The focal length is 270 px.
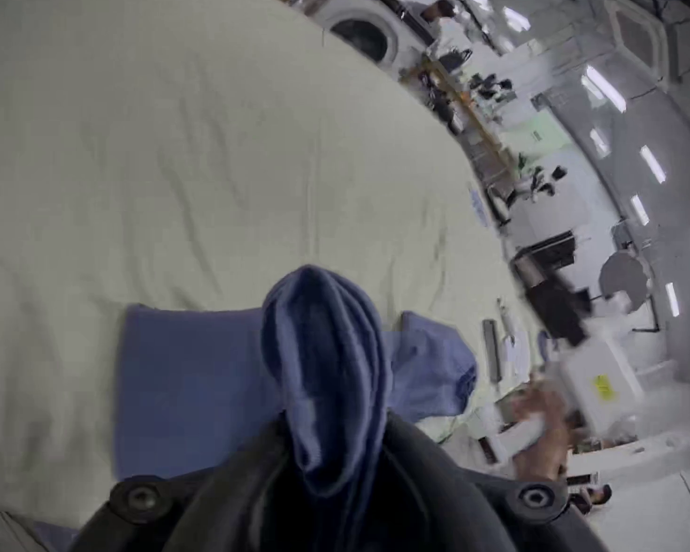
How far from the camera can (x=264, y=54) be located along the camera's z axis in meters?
0.34

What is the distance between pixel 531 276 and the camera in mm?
253

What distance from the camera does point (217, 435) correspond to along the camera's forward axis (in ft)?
0.52

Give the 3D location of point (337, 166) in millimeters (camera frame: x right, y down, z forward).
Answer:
(-10, -160, 370)

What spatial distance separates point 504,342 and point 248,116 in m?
0.79

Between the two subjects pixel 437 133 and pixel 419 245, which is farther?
pixel 437 133

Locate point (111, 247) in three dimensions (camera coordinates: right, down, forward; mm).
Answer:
(-168, -20, 144)

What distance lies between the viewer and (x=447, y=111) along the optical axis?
11.942 feet

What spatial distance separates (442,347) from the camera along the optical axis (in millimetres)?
336

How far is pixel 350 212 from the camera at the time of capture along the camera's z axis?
1.167ft

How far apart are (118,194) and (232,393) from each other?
0.18 m

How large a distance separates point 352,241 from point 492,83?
5.02 metres

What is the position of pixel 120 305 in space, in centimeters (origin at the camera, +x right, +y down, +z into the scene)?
(-15.3, 2.1, 14.1)

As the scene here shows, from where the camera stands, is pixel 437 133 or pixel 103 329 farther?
pixel 437 133

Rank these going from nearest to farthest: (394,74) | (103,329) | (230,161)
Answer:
(103,329), (230,161), (394,74)

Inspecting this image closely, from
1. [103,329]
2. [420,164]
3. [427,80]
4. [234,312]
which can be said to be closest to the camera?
[103,329]

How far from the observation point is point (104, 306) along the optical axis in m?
0.13

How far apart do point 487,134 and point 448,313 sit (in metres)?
1.89

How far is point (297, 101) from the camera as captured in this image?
14.01 inches

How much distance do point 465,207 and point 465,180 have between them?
0.26 m

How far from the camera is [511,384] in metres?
0.62

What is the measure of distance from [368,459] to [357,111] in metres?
0.58
